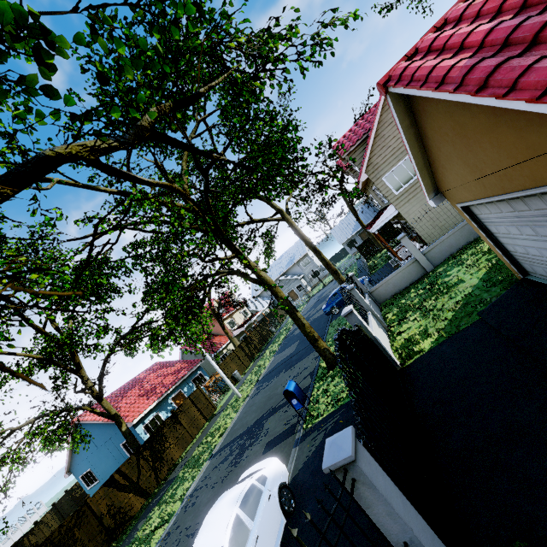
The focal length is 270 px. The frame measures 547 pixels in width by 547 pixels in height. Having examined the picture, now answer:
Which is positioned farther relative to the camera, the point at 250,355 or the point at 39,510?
the point at 39,510

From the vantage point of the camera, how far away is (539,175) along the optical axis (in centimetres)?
387

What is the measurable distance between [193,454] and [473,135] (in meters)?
19.9

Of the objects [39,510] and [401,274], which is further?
[39,510]

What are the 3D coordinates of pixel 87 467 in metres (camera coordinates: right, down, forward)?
(-16.46, 17.22, 24.22)

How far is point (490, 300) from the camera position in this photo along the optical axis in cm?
813

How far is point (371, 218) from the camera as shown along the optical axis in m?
41.7

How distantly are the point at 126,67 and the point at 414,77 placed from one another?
4217mm

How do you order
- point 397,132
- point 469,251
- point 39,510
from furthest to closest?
point 39,510 → point 397,132 → point 469,251

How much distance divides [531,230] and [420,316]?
5.75 meters

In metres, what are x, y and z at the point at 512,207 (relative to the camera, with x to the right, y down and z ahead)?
(4.67, -1.30, 5.35)

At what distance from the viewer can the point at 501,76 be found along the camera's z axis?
3.01 meters

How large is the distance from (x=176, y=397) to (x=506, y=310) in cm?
2703

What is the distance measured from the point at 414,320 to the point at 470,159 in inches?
278

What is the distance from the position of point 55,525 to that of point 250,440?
24.8 m

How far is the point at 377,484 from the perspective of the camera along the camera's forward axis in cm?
317

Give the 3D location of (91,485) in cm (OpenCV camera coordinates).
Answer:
(-1636, 1904, 2452)

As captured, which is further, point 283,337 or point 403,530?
point 283,337

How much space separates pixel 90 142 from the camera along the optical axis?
124 inches

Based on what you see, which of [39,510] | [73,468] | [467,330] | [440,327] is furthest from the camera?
[39,510]

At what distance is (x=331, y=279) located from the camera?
150 feet

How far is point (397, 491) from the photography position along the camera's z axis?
339 cm

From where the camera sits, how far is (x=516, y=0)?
3.50 meters
